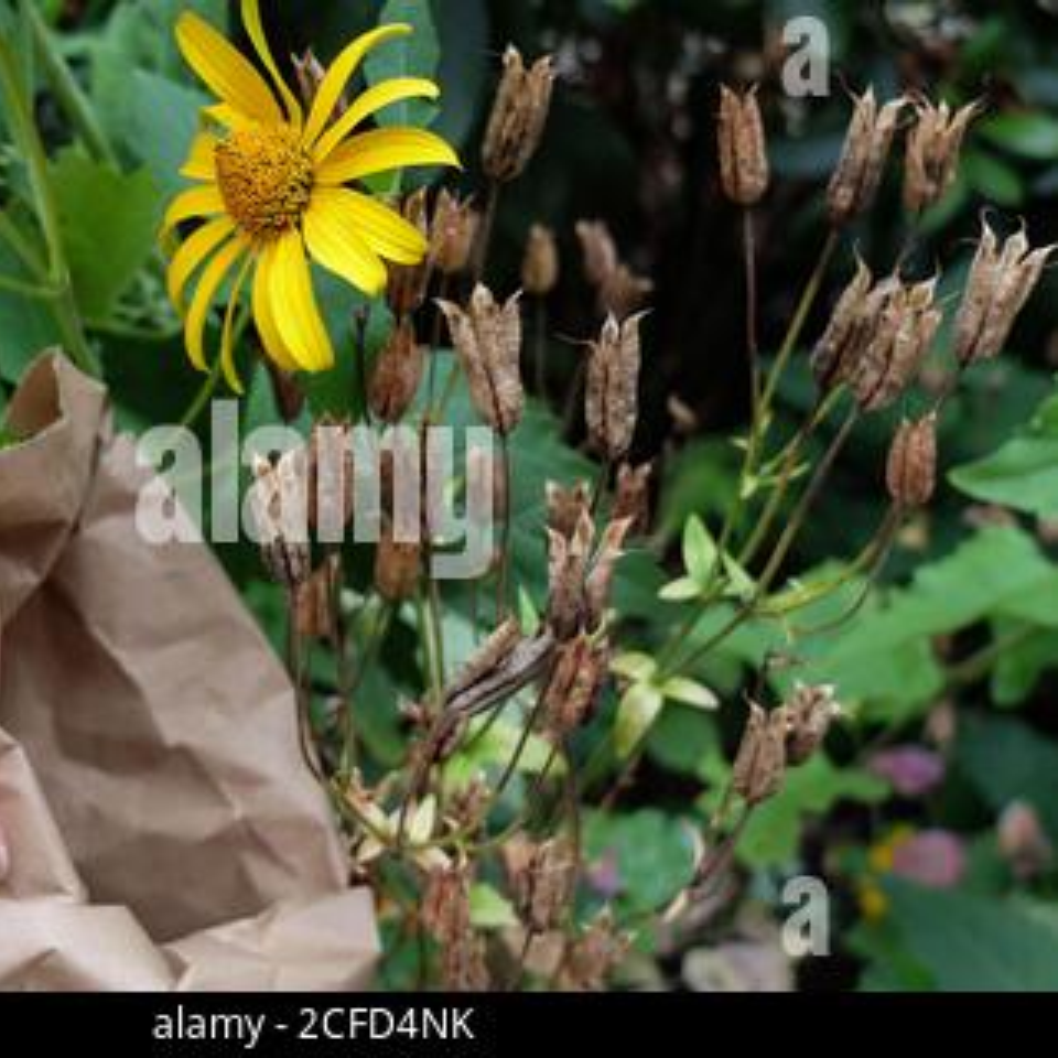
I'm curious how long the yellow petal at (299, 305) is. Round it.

1 in

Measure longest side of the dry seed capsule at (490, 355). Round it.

1 in

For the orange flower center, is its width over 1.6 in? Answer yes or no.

no

